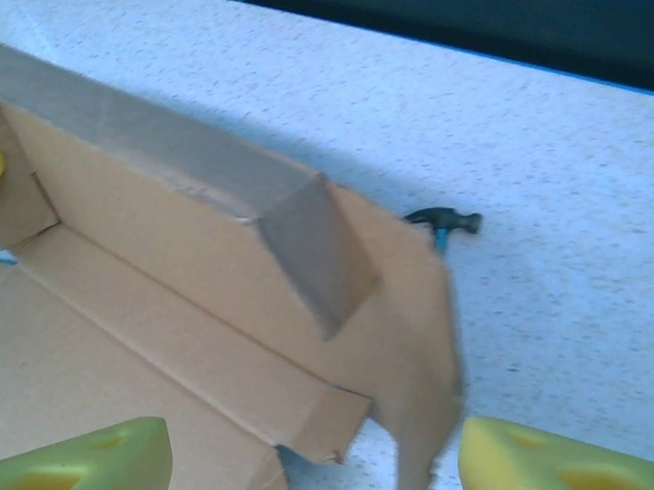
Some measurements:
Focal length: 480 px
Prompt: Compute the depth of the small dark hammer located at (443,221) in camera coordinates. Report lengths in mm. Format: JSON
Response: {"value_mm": 402}

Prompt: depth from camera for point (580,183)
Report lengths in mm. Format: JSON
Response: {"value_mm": 444}

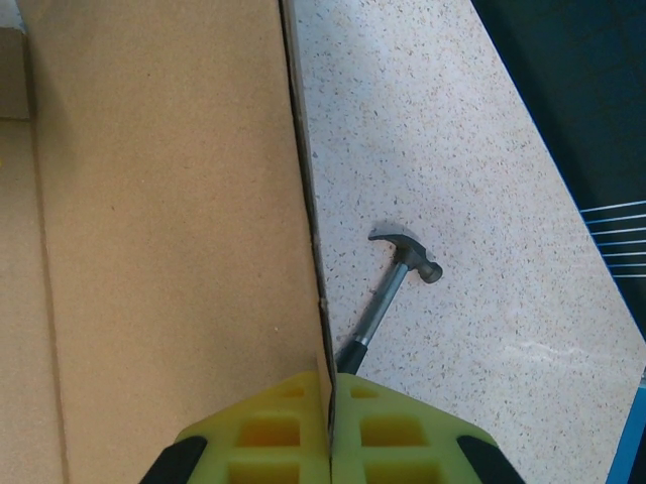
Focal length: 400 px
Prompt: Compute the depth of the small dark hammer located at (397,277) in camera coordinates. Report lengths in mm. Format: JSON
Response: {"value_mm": 294}

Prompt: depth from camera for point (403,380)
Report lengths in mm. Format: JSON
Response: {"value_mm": 305}

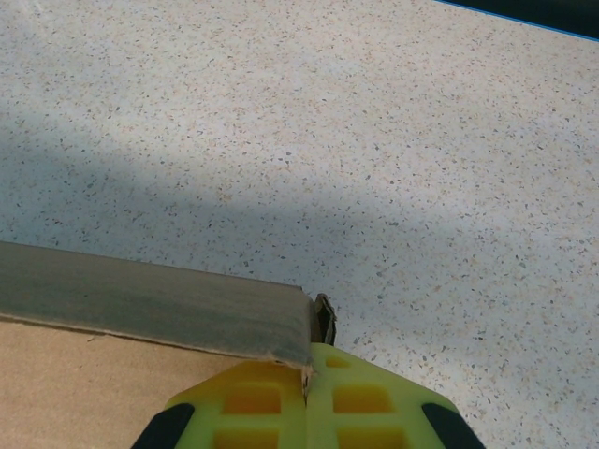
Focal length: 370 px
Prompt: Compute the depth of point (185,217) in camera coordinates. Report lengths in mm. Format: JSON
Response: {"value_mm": 296}

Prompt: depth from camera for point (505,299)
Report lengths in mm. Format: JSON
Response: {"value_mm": 268}

